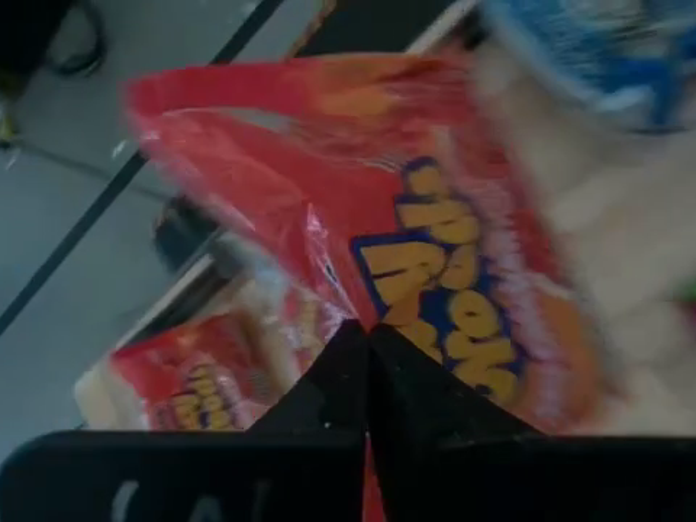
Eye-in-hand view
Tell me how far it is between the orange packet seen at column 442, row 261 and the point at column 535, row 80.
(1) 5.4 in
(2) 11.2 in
(2)
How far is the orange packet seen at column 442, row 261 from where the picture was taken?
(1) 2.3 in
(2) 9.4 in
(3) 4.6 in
(3)
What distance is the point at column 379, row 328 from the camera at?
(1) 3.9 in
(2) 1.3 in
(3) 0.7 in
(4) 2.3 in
(1)
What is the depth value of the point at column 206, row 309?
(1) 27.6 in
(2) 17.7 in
(2)
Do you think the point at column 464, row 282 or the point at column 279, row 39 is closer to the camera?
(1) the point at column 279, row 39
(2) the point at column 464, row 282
(2)
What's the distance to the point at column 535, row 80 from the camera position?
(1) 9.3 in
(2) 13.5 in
(2)
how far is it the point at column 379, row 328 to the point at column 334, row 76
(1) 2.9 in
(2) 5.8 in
(1)
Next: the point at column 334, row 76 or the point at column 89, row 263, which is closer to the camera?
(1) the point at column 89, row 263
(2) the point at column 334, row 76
(2)
